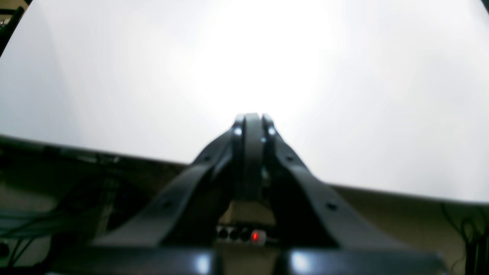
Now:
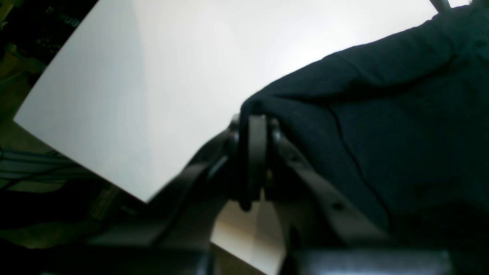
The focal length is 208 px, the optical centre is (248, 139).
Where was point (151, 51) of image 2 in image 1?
[55, 26]
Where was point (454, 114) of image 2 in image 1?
out of view
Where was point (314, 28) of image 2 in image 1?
out of view
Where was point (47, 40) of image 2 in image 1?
out of view
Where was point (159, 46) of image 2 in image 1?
[62, 21]
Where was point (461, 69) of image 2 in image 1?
out of view
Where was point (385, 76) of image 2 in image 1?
out of view
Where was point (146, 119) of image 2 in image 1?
[63, 75]
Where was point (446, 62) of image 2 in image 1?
out of view
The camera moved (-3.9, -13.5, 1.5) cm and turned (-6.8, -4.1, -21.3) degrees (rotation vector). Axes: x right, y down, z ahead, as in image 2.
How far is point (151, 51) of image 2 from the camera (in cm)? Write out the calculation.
Match in image 1: (55, 26)
Lens distortion: small
With the camera's turn undone = (55, 26) rotated by (6.8, 4.1, 21.3) degrees = (124, -65)
Shift in y = -65 - 51 = -116 px
Pixels from centre = -65 - 139 = -204 px
Depth = (focal length * move down - pixels from centre * move ahead) / shift = (208 * (-13.5) - (-204) * 1.5) / (-116) = (-2808 - (-306)) / (-116) = -2502 / (-116) = 21.6 cm
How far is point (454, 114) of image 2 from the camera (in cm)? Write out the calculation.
Match in image 1: out of view, so can't triangulate
Depth by eye ≈ 19.0 cm
